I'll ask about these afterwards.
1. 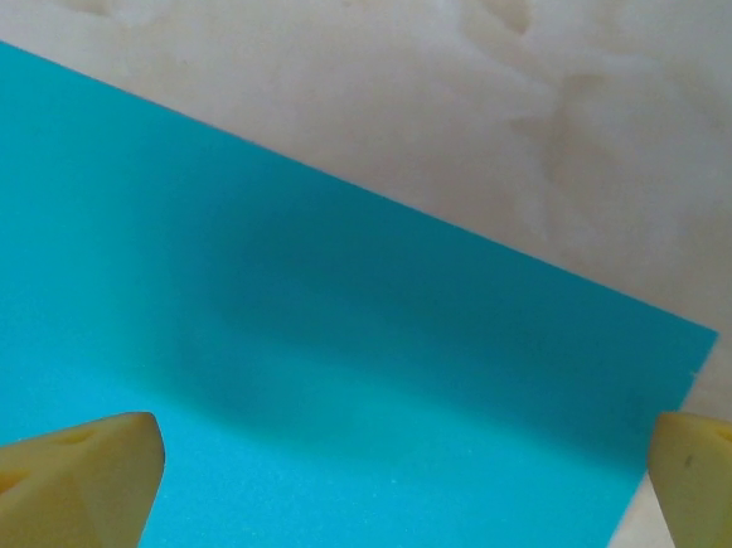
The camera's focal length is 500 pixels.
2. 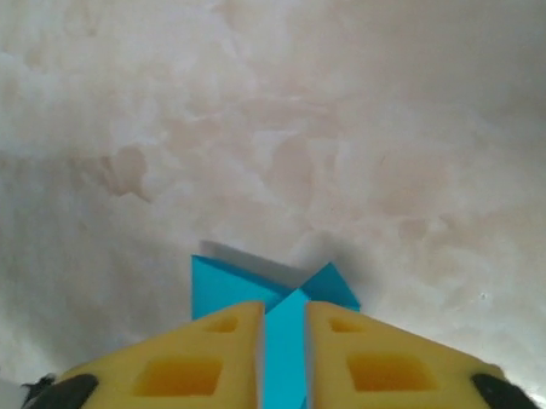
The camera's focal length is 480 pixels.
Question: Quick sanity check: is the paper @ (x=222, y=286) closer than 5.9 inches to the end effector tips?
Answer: yes

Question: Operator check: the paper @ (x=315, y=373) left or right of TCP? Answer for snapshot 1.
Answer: left

